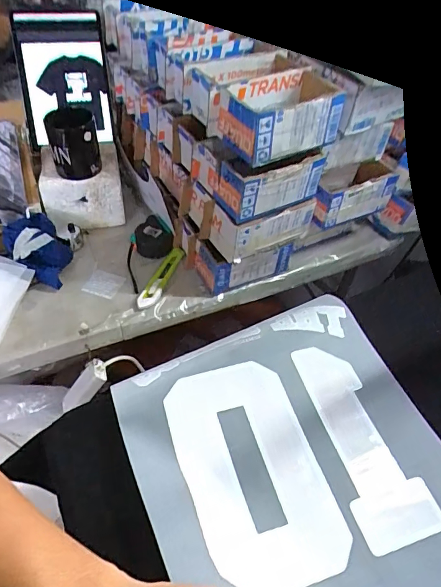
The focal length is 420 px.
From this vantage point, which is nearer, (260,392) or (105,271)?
(260,392)

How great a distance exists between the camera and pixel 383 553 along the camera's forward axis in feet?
1.213

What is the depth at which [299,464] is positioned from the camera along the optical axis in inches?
16.48

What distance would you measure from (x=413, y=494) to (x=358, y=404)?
10.0 centimetres

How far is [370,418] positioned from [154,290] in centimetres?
40.4

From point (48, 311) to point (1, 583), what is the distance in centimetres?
51.0

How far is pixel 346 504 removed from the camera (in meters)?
0.398

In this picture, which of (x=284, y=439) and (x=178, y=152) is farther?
(x=178, y=152)

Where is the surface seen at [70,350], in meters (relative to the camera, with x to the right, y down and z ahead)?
(-0.239, 0.090, 0.672)

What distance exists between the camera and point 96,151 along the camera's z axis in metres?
0.789

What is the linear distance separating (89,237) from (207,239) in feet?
0.857

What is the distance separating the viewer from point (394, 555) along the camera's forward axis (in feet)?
1.213

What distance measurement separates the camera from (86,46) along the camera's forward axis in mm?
791

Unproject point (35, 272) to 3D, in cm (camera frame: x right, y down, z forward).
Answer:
(-30.8, -3.5, 70.1)

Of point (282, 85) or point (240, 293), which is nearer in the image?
point (282, 85)

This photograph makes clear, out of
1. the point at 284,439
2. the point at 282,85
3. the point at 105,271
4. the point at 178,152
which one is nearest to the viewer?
the point at 284,439

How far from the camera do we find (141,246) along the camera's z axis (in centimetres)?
79.3

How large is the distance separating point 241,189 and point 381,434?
348 millimetres

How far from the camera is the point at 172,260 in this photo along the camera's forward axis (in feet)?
2.570

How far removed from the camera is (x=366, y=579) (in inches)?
13.95

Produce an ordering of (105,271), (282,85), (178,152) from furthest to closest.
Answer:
1. (105,271)
2. (178,152)
3. (282,85)

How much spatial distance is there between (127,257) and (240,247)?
0.775 ft

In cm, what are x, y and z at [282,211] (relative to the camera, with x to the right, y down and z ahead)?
(9.6, -12.6, 65.0)
